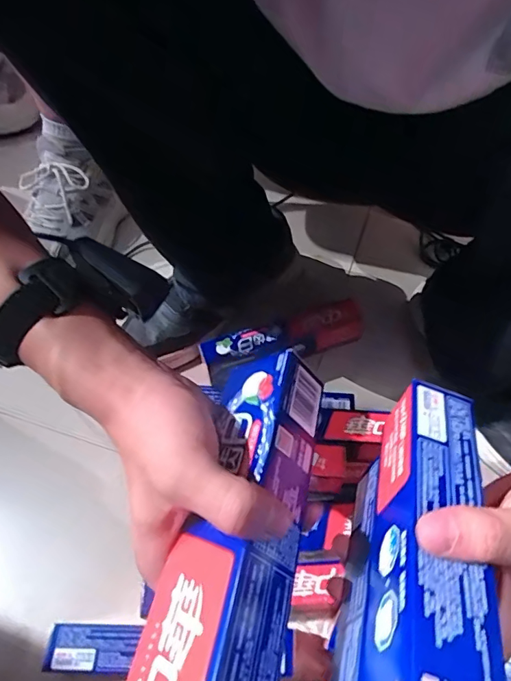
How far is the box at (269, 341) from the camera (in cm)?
59.8
